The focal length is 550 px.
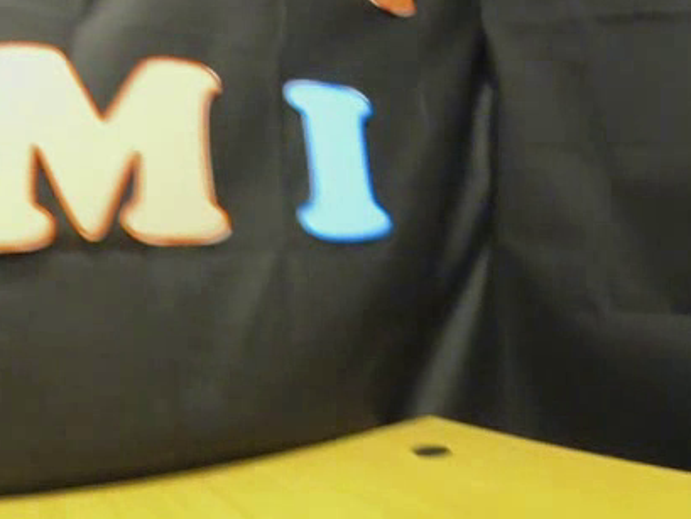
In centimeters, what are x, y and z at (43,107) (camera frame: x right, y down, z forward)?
(-39.8, -24.6, 62.3)

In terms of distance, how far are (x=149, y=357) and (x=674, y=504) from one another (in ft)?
2.298

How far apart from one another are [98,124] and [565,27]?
3.049 ft

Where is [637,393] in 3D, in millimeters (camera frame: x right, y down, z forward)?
(517, 249, 827)

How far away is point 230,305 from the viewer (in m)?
0.755

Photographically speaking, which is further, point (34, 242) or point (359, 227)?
point (359, 227)

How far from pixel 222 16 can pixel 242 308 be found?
531 mm

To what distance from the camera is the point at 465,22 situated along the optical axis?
109.4cm

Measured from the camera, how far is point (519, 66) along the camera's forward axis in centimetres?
104.6

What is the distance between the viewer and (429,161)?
1.011 m

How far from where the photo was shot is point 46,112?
626 mm

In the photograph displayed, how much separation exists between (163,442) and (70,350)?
0.199 metres

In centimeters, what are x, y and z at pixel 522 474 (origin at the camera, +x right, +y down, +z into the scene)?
(24.6, 32.5, 65.7)

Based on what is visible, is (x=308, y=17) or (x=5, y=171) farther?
(x=308, y=17)

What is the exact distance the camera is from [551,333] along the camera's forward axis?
0.941 m

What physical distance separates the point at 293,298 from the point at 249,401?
0.190 metres

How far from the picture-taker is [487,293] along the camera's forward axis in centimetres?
106.4

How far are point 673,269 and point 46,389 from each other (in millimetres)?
995

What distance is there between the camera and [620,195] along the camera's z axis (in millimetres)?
900

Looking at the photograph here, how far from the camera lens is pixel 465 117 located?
3.545ft
